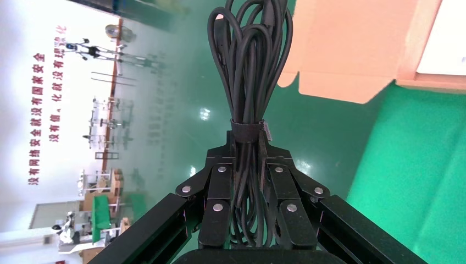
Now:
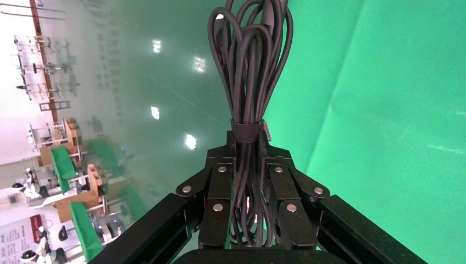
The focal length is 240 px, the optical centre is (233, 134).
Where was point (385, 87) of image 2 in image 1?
out of view
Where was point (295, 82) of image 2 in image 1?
[374, 210]
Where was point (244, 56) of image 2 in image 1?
moved
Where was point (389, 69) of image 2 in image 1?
out of view
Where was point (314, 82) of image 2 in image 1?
[396, 216]
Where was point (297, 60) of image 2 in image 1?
[378, 191]
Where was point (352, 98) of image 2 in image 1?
[440, 243]
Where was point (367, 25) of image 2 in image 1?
[453, 181]
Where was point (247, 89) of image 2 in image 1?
moved
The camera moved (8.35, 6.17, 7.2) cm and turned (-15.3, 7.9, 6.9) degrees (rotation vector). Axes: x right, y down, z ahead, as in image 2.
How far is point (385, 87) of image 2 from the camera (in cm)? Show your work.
Match in image 1: out of view, so can't triangulate
Depth ≈ 25.4 cm
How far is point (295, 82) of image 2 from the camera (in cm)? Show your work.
Match in image 1: (374, 210)
Lens distortion: small
Without the rotation = (374, 210) rotated by (15.3, -7.9, -6.9) degrees = (332, 127)
Parallax in y = 127 - 82 = 45 px
Pixels from centre = 127 - 134 = -7 px
Depth = (focal length × move down - pixels from centre × move ahead) / parallax = (240 × 6.17 - (-7) × 7.2) / 45 = (1480.8 - (-50.4)) / 45 = 1531.2 / 45 = 34.0 cm
